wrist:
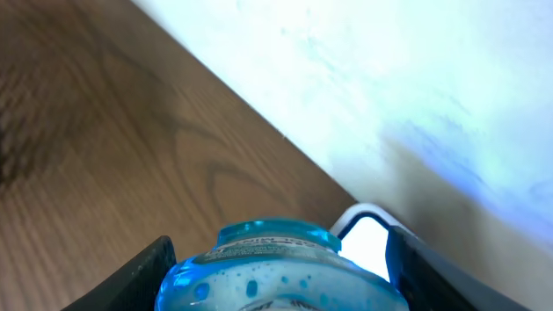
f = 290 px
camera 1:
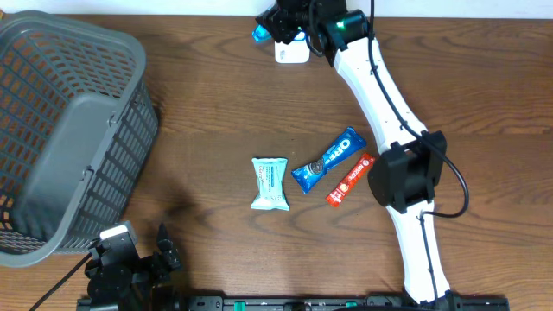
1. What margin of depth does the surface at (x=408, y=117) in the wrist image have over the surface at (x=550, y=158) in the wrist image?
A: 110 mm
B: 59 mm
B
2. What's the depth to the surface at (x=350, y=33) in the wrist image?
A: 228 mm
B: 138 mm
A
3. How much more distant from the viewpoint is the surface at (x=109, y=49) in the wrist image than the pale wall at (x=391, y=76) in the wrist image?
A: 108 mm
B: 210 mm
B
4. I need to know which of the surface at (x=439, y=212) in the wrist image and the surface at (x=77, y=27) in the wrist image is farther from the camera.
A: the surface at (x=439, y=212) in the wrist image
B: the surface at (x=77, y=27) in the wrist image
B
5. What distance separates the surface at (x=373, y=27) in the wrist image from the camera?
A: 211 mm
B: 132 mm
A
